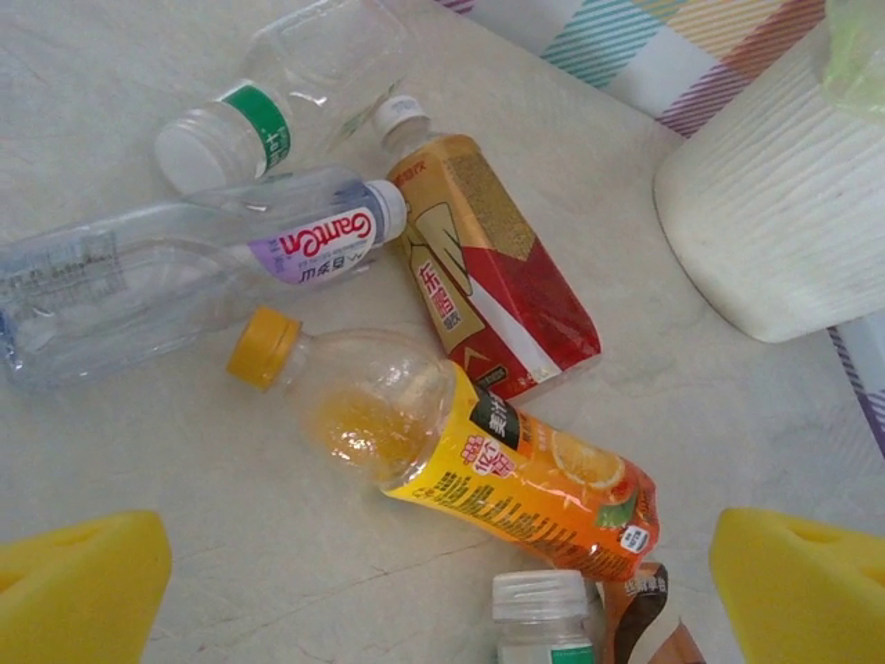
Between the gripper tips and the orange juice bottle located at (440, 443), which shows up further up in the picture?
The orange juice bottle located at (440, 443)
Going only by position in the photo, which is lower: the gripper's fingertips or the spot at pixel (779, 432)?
The gripper's fingertips
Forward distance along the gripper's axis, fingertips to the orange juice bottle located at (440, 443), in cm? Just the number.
10.1
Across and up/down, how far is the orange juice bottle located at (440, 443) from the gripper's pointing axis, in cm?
right: 0.2, then down: 5.7
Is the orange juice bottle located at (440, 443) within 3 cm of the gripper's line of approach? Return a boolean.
False
